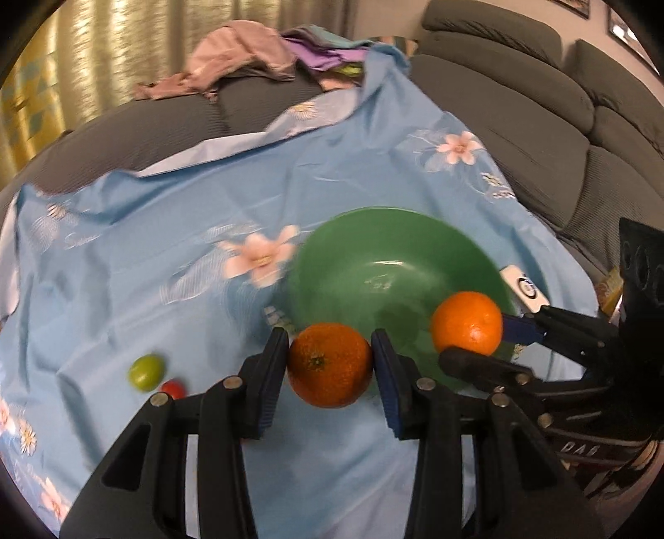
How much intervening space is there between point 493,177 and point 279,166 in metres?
0.472

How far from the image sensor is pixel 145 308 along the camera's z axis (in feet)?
0.732

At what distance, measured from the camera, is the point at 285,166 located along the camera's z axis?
0.458 m

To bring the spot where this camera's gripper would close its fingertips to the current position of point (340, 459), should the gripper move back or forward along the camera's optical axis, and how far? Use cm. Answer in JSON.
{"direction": "forward", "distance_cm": 2.9}

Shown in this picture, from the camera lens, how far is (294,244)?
0.968 ft

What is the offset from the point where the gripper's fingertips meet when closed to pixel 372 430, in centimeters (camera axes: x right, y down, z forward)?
(3.0, 8.8, 3.6)

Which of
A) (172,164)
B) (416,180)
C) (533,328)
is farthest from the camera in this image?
(416,180)

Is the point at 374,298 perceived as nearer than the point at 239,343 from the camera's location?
No

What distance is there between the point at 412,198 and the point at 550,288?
0.971ft

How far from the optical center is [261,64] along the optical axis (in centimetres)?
40.6

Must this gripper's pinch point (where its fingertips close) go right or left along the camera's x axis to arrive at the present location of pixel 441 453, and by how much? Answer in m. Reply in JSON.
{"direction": "right", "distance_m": 0.027}

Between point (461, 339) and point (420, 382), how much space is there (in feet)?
0.195

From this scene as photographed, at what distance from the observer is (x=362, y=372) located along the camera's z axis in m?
0.102

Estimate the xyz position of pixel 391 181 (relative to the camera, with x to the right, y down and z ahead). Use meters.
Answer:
(0.117, -0.178, 0.475)

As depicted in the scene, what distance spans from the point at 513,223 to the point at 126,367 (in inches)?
24.69

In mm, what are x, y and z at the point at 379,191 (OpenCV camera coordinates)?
(85, -143, 440)

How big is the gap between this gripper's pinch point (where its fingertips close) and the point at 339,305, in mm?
137

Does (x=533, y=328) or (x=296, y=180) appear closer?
(x=533, y=328)

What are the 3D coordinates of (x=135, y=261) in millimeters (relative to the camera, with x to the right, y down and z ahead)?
(-284, -13, 285)

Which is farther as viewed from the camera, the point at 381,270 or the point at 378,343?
the point at 381,270

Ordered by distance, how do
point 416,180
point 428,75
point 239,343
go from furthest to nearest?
1. point 428,75
2. point 416,180
3. point 239,343

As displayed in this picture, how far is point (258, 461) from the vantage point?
165 mm

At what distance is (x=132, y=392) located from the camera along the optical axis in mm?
182

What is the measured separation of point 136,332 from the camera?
21.4cm

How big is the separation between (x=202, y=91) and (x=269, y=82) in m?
0.159

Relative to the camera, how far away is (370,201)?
41.2cm

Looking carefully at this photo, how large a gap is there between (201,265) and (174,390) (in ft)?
0.461
